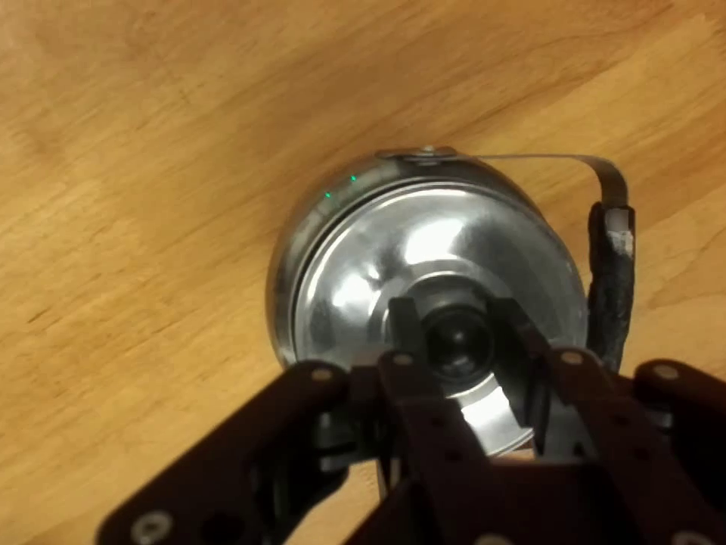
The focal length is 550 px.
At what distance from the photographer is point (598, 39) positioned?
0.808 feet

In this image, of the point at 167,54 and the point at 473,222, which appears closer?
the point at 473,222

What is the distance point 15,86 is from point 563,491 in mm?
246

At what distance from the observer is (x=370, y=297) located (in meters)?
0.18

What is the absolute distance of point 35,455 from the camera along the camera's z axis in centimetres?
26.1

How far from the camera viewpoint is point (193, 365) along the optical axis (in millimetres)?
260

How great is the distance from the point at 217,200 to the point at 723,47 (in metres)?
0.24

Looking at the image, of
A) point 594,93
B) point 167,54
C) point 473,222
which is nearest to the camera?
point 473,222

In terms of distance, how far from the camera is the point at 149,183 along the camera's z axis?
239mm

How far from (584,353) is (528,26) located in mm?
169

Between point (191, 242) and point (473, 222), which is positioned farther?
point (191, 242)

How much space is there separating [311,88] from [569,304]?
138mm

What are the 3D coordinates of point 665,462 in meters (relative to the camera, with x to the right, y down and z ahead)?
(0.047, 0.030, 0.087)

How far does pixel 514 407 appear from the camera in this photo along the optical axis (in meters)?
0.15

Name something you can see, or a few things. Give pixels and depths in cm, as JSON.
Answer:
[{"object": "silver lid", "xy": [481, 228], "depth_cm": 17.3}]

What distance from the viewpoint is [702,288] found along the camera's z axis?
28.0 centimetres

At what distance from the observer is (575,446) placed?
0.354 ft

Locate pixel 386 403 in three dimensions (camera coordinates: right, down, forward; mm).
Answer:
(5, 26, 110)
